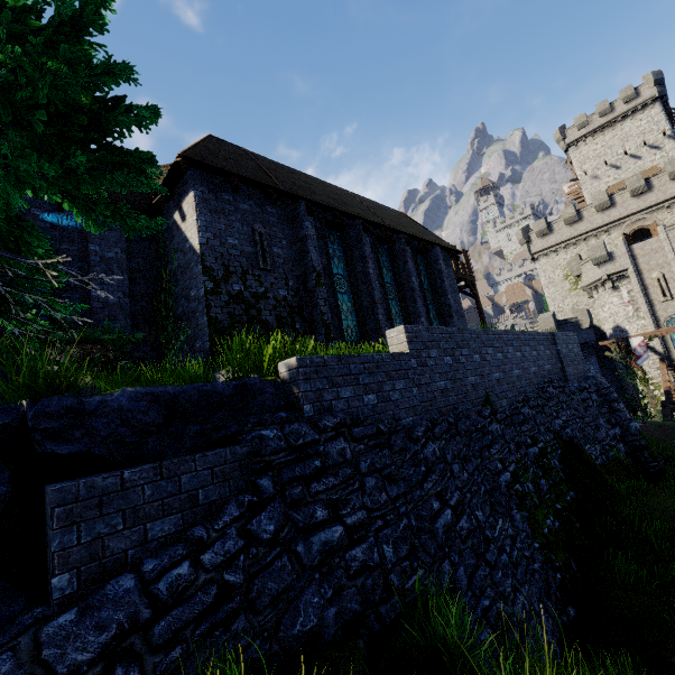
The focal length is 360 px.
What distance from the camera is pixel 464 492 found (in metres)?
7.14

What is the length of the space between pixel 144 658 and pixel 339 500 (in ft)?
8.75

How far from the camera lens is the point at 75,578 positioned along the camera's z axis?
3214mm

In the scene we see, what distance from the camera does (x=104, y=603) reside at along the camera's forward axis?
315 cm

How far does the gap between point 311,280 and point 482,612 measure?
9712 millimetres

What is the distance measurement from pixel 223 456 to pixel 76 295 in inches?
354

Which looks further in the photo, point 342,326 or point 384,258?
point 384,258

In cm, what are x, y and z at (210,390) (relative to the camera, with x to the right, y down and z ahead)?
(-173, 72, 486)

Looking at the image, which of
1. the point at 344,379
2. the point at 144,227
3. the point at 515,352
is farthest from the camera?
the point at 515,352

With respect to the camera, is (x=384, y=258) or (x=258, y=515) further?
(x=384, y=258)

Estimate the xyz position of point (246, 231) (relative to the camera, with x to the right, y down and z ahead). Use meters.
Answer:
(-2.91, -3.37, 11.31)

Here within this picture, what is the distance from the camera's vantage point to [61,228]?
10.5 m

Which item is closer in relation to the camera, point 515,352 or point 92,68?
point 92,68

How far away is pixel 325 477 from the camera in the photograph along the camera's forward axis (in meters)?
5.11

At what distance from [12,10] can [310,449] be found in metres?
6.81

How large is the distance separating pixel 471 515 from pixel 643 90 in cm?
6141

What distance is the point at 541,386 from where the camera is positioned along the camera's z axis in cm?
1225

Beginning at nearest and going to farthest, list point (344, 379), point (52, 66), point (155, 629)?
1. point (155, 629)
2. point (52, 66)
3. point (344, 379)

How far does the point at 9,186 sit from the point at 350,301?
1118 centimetres

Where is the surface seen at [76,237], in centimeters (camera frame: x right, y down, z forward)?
(-788, -304, 1072)

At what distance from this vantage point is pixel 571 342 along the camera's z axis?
16027 millimetres

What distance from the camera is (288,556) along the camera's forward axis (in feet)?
13.9

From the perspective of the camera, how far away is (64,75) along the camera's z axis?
4.02 m
